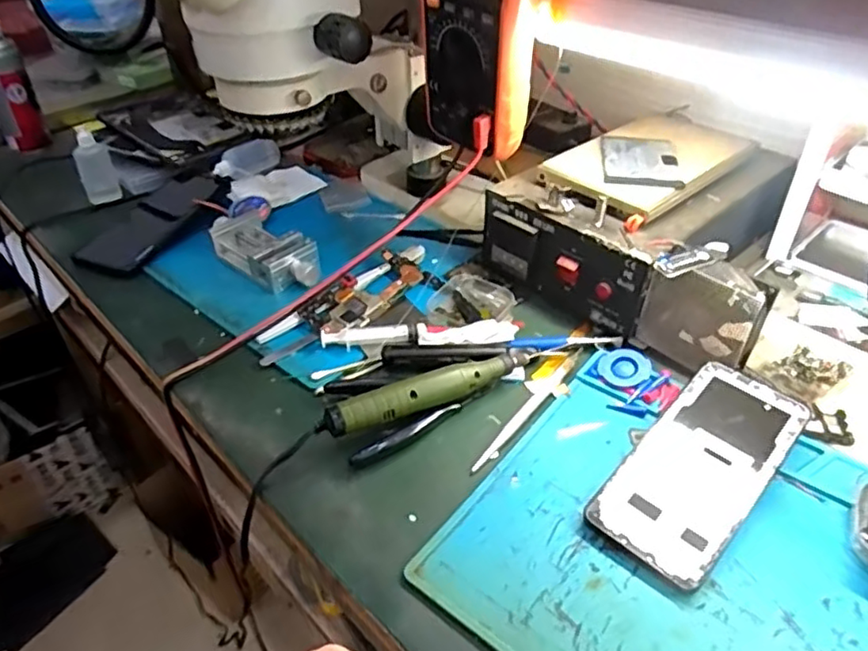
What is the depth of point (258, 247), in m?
0.596
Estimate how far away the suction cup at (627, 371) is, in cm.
48.4
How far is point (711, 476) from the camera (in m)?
0.401
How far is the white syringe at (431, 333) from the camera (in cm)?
51.2
